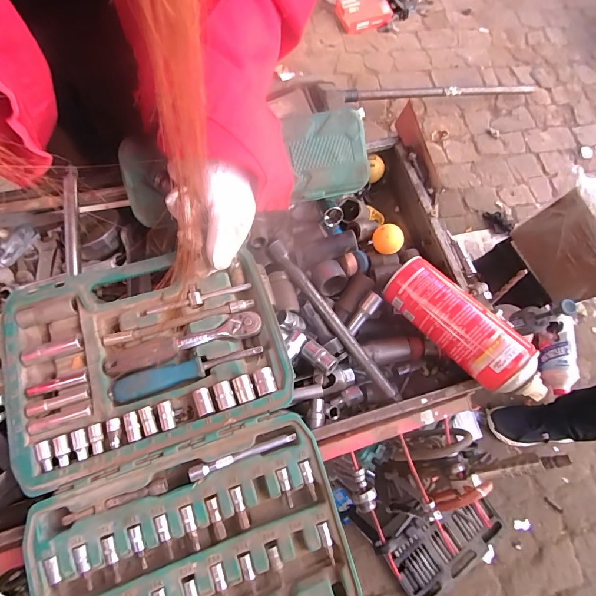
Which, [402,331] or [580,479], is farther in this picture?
[580,479]

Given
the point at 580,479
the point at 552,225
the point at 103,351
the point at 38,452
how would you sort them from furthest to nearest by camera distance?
the point at 580,479, the point at 552,225, the point at 103,351, the point at 38,452

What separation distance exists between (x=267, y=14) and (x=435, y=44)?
1.713 meters

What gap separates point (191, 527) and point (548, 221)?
1.126m

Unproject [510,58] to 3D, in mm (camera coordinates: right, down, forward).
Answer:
(987, -1112, 1677)

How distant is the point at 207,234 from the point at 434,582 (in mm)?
1063

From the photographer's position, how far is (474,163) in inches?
57.49

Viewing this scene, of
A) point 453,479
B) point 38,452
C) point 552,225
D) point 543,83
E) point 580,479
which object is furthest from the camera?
point 543,83

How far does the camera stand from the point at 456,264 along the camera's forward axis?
1.485ft

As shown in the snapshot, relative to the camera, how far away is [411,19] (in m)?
1.662

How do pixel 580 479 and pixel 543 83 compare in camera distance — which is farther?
pixel 543 83

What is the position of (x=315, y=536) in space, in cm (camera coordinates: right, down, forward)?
(1.6, 21.5, 32.6)

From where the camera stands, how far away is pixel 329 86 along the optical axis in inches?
51.62

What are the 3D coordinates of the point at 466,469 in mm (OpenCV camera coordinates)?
(193, 196, 413)

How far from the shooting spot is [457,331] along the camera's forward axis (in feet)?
1.242

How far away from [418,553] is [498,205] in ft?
3.989

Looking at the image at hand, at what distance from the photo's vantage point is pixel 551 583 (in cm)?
97.7

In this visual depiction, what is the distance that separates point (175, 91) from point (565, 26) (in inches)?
91.69

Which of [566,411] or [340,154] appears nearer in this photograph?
[340,154]

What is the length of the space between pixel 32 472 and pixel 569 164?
6.256 feet

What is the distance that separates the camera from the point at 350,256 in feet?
1.533

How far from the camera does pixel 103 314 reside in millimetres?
365

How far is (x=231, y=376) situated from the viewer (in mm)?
355
